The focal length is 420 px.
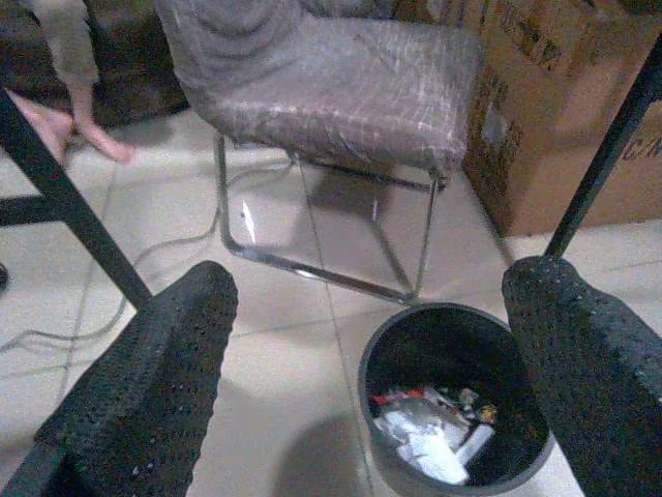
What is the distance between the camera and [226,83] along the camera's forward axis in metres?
0.676

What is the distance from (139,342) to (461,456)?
0.673 m

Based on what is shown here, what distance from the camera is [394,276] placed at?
0.941 m

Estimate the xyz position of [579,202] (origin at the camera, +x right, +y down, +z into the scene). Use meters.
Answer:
(0.419, -0.075, 0.709)

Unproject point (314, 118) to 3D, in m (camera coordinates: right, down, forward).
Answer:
(-0.028, -0.192, 0.627)

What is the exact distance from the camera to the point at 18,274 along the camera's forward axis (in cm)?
99.9

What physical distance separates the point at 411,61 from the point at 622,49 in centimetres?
32.8

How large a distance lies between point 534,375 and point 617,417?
26mm

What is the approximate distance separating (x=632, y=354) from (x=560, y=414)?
0.93 inches

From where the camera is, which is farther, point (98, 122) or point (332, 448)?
point (98, 122)

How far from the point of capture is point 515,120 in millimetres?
885

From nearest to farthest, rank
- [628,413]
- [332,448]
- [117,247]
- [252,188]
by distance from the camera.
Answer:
[628,413] → [117,247] → [332,448] → [252,188]

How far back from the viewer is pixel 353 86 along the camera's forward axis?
66.8 cm

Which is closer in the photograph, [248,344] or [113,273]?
[113,273]

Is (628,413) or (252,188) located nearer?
(628,413)

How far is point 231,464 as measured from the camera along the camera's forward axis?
28.17 inches

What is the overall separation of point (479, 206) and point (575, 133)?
0.327 m

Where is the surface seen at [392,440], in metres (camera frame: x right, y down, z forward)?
(0.089, 0.295, 0.634)

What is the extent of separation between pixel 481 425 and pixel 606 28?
637 millimetres

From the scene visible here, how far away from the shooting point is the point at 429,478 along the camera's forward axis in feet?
1.580

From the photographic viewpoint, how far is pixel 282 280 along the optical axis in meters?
0.947

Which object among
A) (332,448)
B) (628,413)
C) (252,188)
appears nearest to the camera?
(628,413)

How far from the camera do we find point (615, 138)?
0.604 metres
